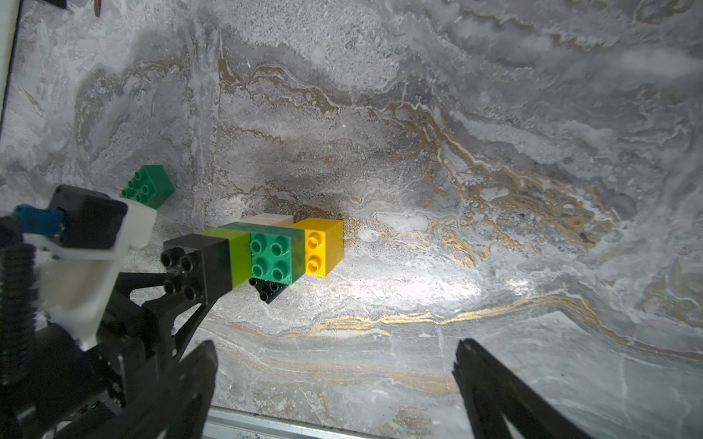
Looking at this photo, what's the depth of the spot at x=529, y=106? -> About 15.1 cm.
Give me the depth of the loose dark-green brick. -> About 25.2 cm.
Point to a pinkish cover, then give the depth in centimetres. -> Not visible.
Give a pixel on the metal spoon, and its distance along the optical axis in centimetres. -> Not visible.
